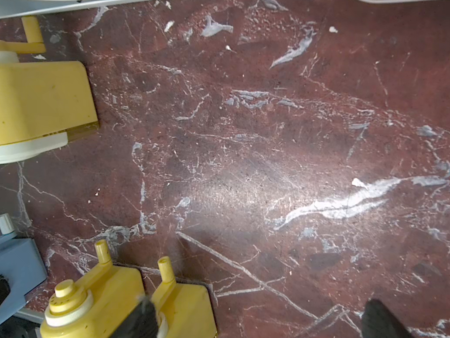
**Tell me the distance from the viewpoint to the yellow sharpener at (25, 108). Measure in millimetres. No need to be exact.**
211 millimeters

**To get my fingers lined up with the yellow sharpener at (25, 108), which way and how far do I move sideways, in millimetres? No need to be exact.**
169 millimeters to the left

